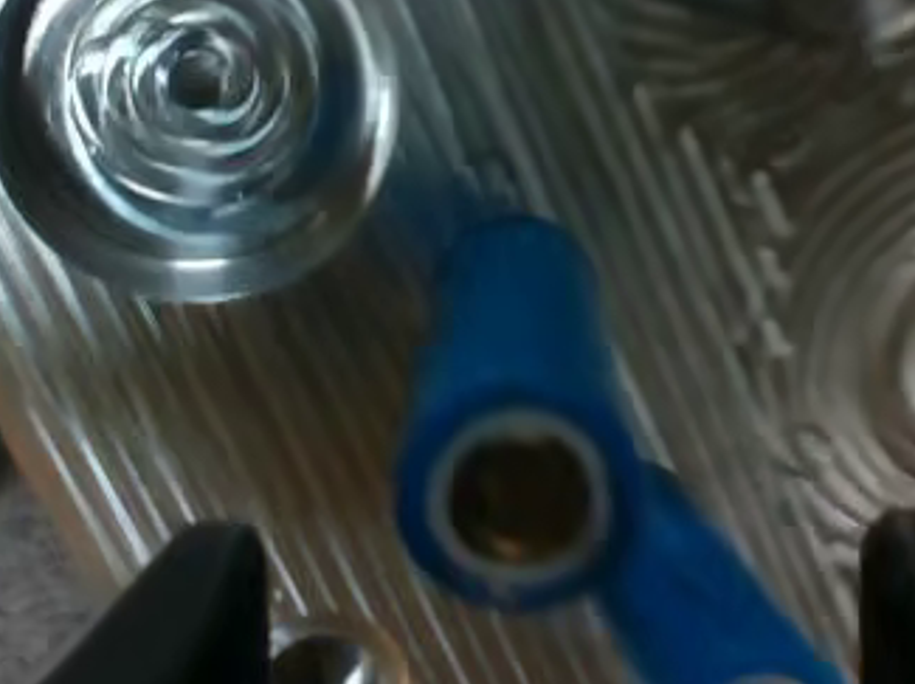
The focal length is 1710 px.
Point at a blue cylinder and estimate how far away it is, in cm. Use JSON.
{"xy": [519, 471], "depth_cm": 12.6}
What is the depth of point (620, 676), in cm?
19.2
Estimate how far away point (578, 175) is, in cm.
17.9
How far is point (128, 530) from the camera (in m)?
0.179
